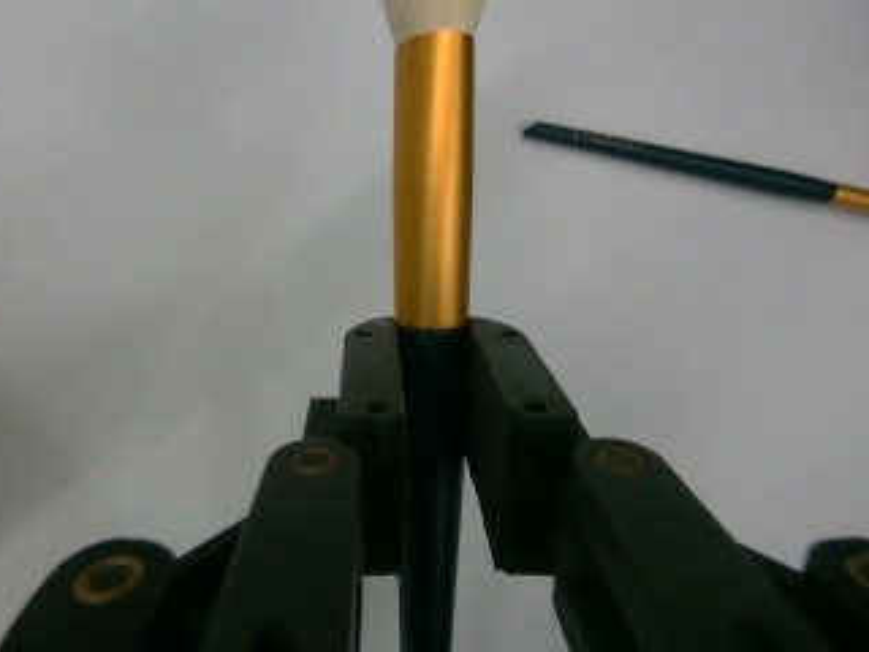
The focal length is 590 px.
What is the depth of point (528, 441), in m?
0.071
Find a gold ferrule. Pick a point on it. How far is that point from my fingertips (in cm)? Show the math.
Where the fingertips would meet: at (433, 365), depth ≈ 11.4 cm
Gold ferrule: at (435, 52), depth ≈ 8.1 cm
Ahead = object depth - fingertip depth = 8.1 - 11.4 = -3.3 cm
Right of the fingertips ≈ -0.2 cm
Down from the fingertips ≈ -4.5 cm
Total distance = sqrt(ahead^2 + right^2 + down^2) = sqrt((-3.3)^2 + (-0.2)^2 + (-4.5)^2) = 5.6 cm
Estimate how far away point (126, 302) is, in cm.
16.5
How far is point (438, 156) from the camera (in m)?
0.083
